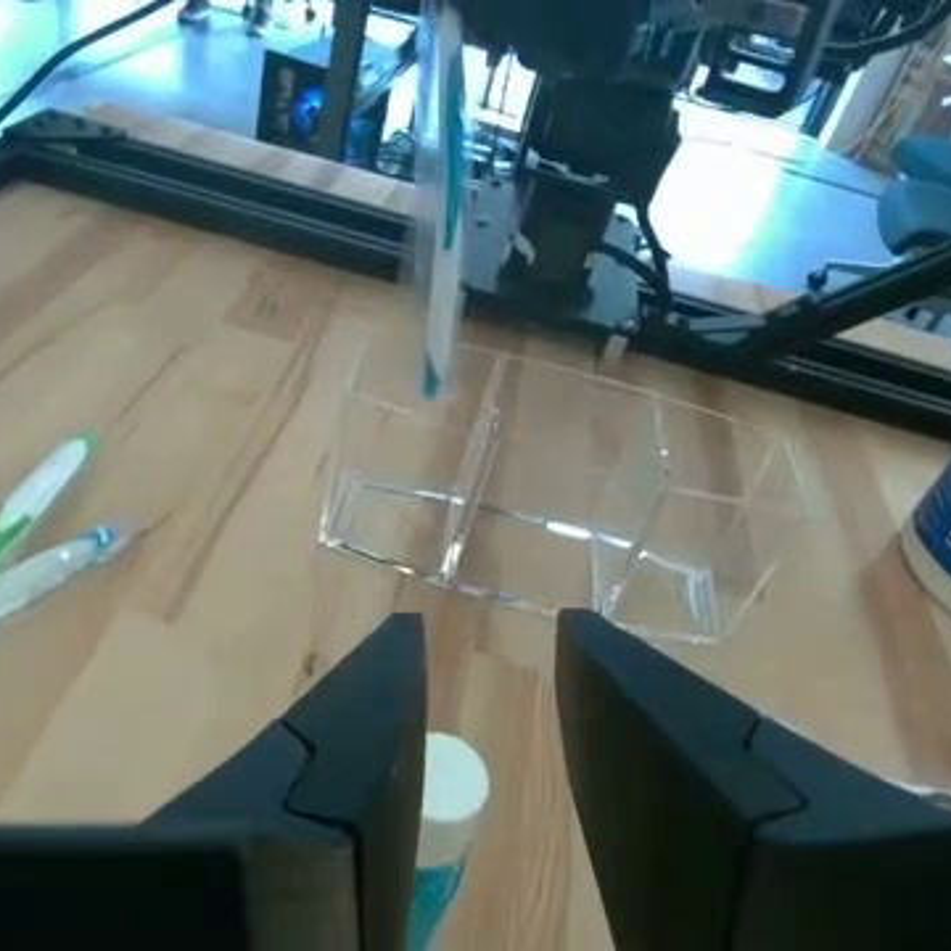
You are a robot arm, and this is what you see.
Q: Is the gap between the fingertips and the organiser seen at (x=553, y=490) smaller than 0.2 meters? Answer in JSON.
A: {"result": false}
